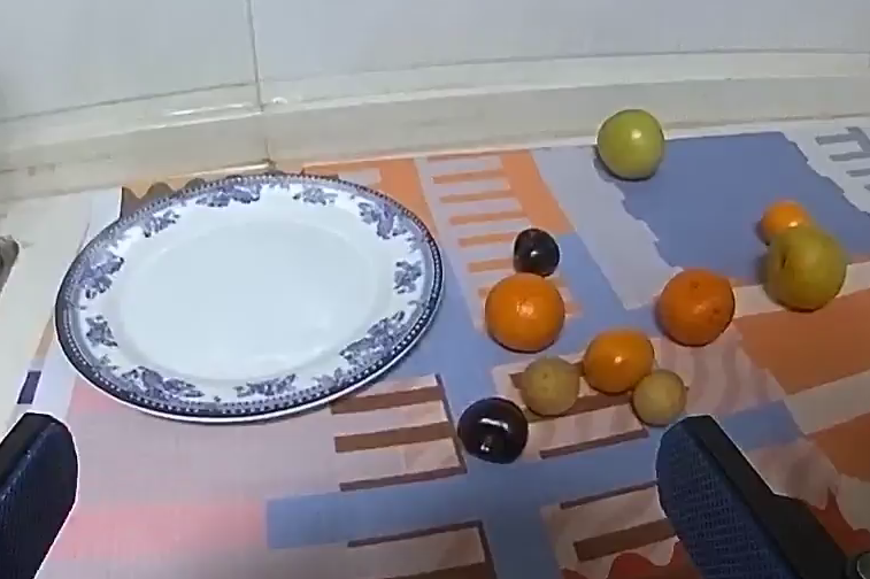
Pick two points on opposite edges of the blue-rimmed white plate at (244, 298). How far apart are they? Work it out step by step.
Actual size ≈ 21.7 cm
Edge pixels: (58, 337), (441, 257)
Apparent size = √((441 − 58)² + (337 − 257)²) = 391 px
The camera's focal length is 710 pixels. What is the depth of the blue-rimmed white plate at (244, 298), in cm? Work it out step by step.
Depth = focal length × actual size / apparent size = 710 × 21.7 / 391 = 39.4 cm
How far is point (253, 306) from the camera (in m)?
0.386
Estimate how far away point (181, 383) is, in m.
0.329
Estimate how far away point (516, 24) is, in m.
0.512
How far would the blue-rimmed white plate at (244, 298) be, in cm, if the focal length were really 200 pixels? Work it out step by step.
Depth = focal length × actual size / apparent size = 200 × 21.7 / 391 = 11.1 cm
